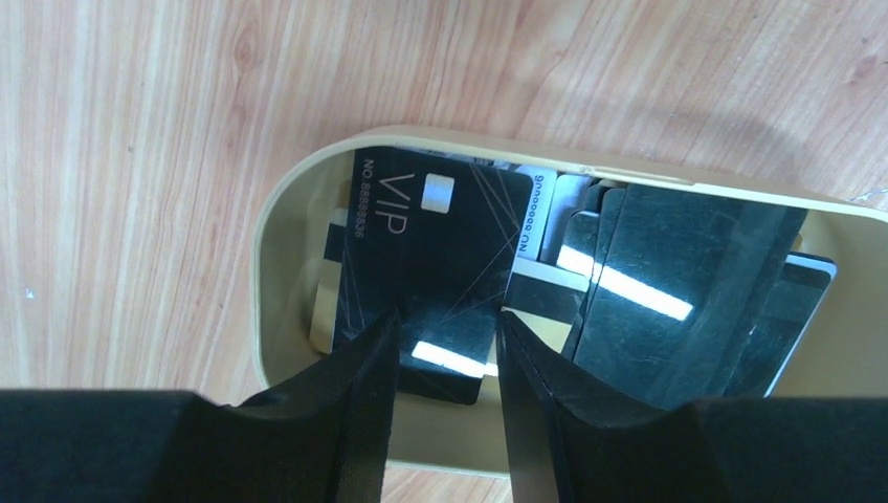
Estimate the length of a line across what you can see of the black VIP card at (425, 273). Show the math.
True span: about 5.2 cm
Edge pixels: (343, 254), (504, 292)
Span in pixels = sqrt((504 - 343)^2 + (292 - 254)^2) = 165 px
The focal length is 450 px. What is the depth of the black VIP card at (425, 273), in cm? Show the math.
Depth = focal length * true span / span in pixels = 450 * 5.2 / 165 = 14.2 cm
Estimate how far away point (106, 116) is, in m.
0.146
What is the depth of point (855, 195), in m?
0.155
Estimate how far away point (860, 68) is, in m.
0.140
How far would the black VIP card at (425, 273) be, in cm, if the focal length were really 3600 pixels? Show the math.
Depth = focal length * true span / span in pixels = 3600 * 5.2 / 165 = 113.5 cm
